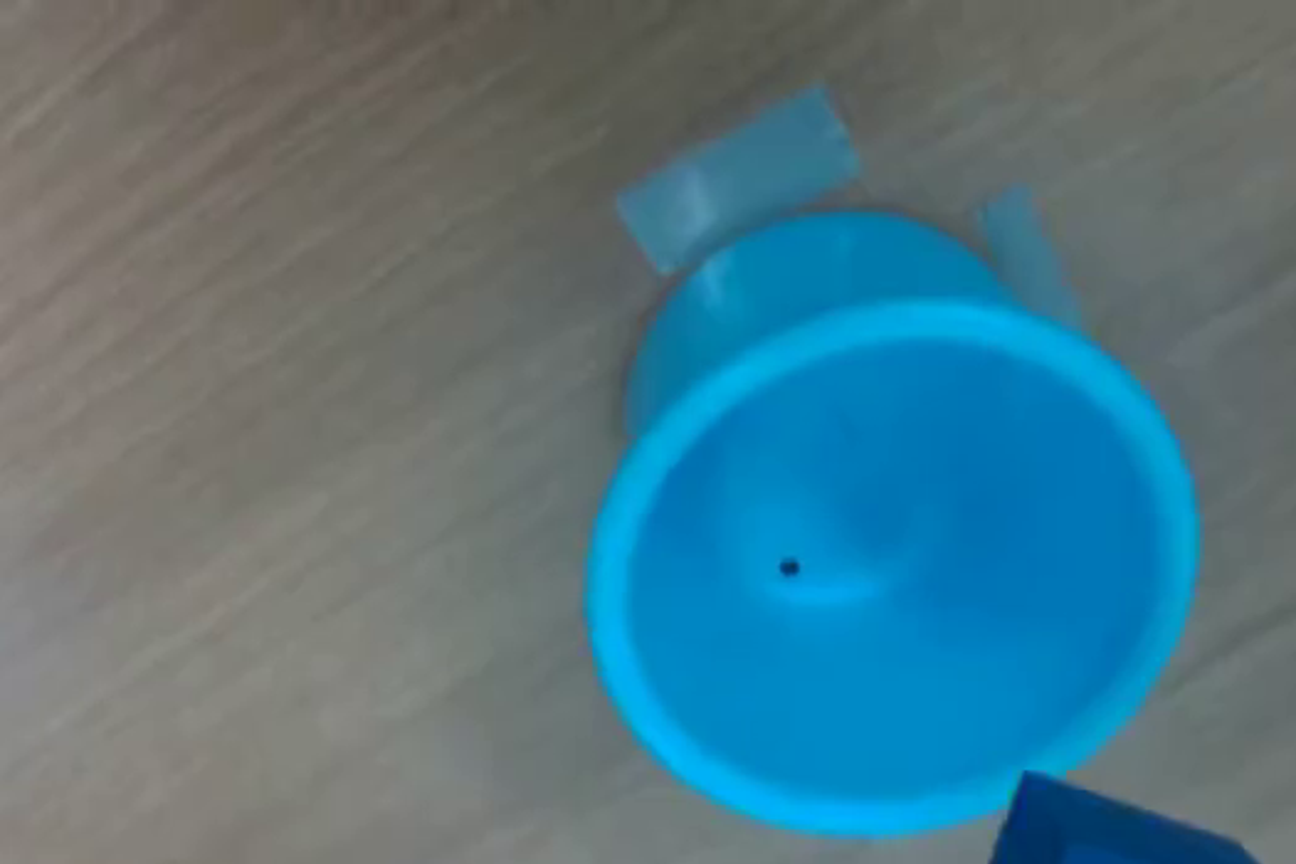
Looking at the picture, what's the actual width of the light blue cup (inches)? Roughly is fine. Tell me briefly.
I'd put it at 4 inches.
